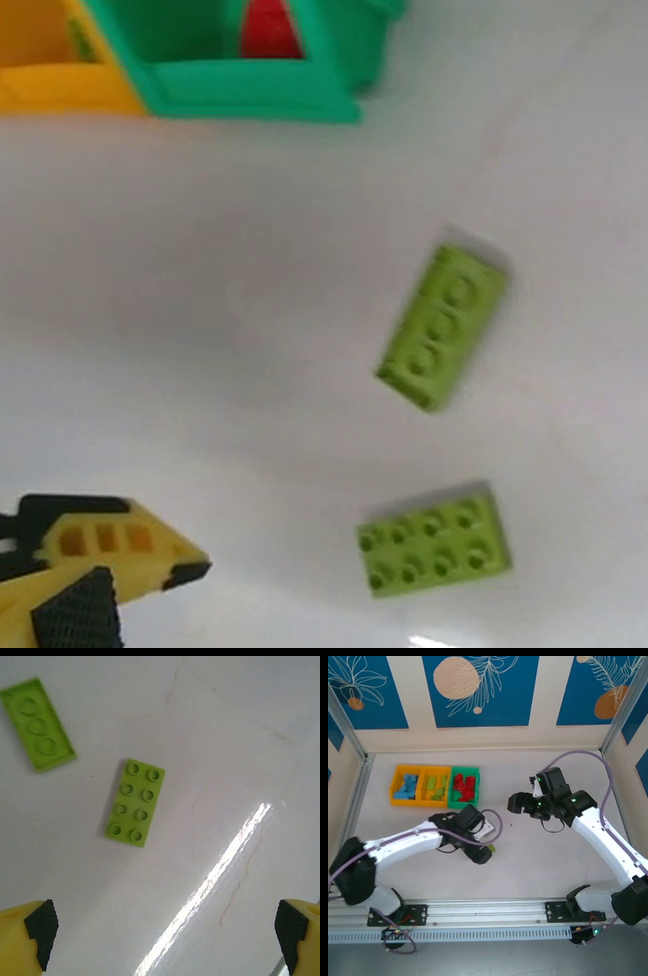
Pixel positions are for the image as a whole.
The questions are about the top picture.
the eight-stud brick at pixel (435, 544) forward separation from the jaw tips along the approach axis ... 178 mm
